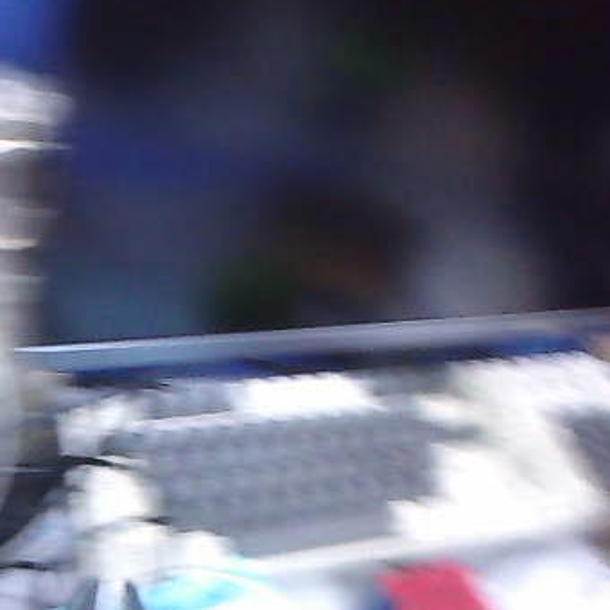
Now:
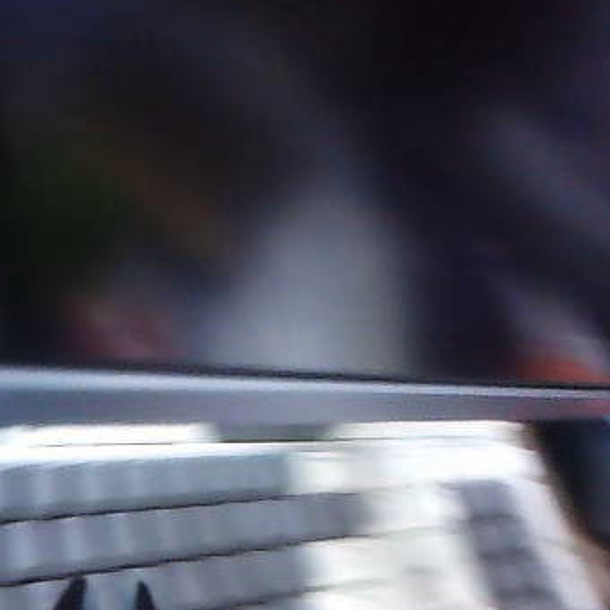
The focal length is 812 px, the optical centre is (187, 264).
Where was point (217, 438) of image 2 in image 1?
[366, 393]
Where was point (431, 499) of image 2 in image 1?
[535, 417]
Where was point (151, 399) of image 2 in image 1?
[253, 333]
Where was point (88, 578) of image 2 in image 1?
[293, 459]
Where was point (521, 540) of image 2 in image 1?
out of view
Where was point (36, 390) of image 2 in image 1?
[211, 332]
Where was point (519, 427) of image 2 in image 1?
out of view
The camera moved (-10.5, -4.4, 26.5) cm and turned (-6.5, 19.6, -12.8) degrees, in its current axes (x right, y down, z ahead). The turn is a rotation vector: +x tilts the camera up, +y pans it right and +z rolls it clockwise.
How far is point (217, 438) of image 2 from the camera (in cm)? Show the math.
Same point in image 1: (366, 393)
Lens distortion: small
With the camera's turn undone = (366, 393) rotated by (6.5, -19.6, 12.8) degrees = (64, 304)
Parallax in x = 64 - 217 = -153 px
Pixels from centre = 64 - 187 = -123 px
Depth = (focal length * move right - pixels from centre * move ahead) / parallax = (812 * (-10.5) - (-123) * 26.5) / (-153) = (-8526 - (-3259.5)) / (-153) = -5266.5 / (-153) = 34.4 cm
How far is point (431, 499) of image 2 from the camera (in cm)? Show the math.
Same point in image 1: (535, 417)
Lens distortion: small
With the camera's turn undone = (535, 417) rotated by (6.5, -19.6, 12.8) degrees = (209, 352)
Parallax in x = 209 - 431 = -222 px
Pixels from centre = 209 - 187 = 22 px
Depth = (focal length * move right - pixels from centre * move ahead) / parallax = (812 * (-10.5) - 22 * 26.5) / (-222) = (-8526 - 583) / (-222) = -9109 / (-222) = 41.0 cm
